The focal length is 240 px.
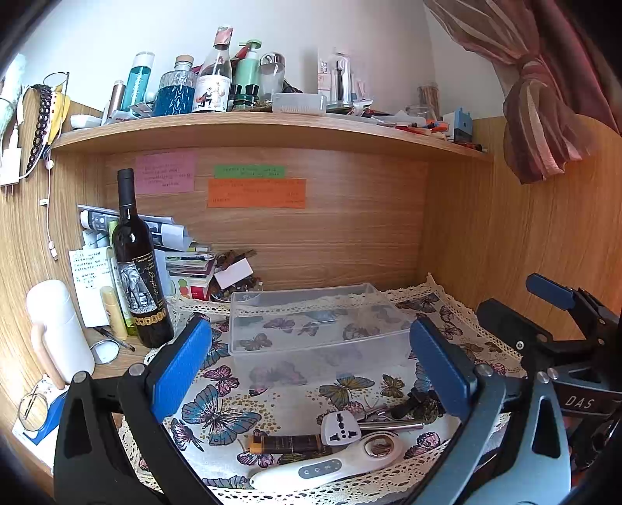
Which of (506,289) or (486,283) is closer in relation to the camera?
(506,289)

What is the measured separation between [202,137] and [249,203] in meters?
0.186

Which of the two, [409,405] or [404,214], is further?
[404,214]

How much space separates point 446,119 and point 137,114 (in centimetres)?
56.3

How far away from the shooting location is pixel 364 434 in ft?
0.658

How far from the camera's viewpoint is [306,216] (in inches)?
20.35

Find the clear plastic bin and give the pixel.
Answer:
[311,330]

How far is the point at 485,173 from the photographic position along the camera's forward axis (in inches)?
14.13

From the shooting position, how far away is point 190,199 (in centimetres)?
44.7

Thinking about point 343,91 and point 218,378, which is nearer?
point 218,378

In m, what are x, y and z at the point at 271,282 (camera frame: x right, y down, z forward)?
(-0.093, 0.073, 0.540)

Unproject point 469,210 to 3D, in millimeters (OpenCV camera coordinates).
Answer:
(330, -84, 416)

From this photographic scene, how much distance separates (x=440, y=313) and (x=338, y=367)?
1.025ft

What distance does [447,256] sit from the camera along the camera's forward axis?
1.609 feet

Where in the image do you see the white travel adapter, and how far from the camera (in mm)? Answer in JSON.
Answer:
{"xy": [341, 426], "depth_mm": 186}

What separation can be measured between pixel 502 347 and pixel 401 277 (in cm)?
34.5

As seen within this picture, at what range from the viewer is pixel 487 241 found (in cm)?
37.1

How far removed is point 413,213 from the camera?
1.876 ft

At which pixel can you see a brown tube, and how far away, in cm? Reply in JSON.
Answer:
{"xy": [290, 443], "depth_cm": 18.9}

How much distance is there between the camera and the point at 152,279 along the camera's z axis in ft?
1.005
